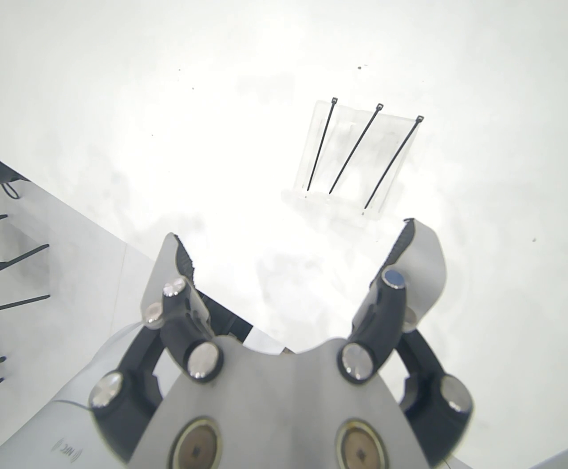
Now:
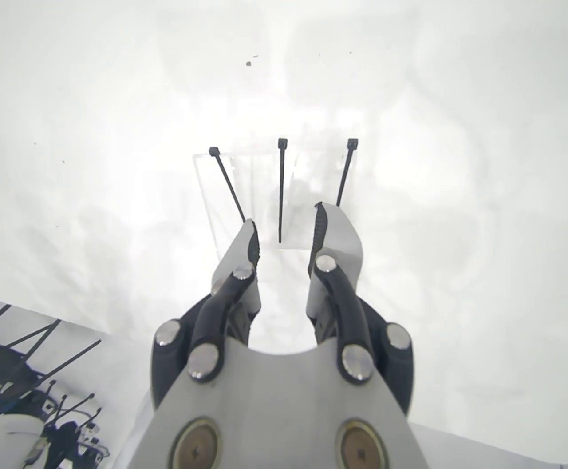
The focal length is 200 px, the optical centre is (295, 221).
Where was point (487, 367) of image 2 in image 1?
[455, 352]
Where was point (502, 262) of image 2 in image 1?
[484, 254]
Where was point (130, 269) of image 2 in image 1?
[198, 190]
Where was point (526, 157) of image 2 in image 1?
[511, 180]
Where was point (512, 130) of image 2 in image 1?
[506, 160]
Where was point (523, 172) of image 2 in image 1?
[508, 189]
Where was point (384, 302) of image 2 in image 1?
hidden
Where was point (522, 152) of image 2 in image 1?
[509, 176]
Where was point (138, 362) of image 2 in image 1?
[78, 332]
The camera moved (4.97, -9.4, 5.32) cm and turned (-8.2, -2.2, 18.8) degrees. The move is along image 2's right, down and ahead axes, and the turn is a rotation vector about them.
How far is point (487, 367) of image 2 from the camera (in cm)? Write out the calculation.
Same point in image 1: (455, 352)
Lens distortion: small
Corrected for the turn = (455, 352) rotated by (8.2, 2.2, -18.8) degrees = (486, 262)
Disparity in y = 262 - 367 = -105 px
Pixels from centre = 262 - 221 = 41 px
Depth = (focal length * move down - pixels from centre * move ahead) / disparity = (200 * (-9.4) - 41 * 5.32) / (-105) = (-1880 - 218.12) / (-105) = -2098.12 / (-105) = 20.0 cm
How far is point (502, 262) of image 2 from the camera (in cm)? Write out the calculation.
Same point in image 1: (484, 254)
Lens distortion: small
Corrected for the turn = (484, 254) rotated by (8.2, 2.2, -18.8) degrees = (497, 160)
Disparity in y = 160 - 262 = -102 px
Pixels from centre = 160 - 221 = -61 px
Depth = (focal length * move down - pixels from centre * move ahead) / disparity = (200 * (-9.4) - (-61) * 5.32) / (-102) = (-1880 - (-324.52)) / (-102) = -1555.48 / (-102) = 15.2 cm
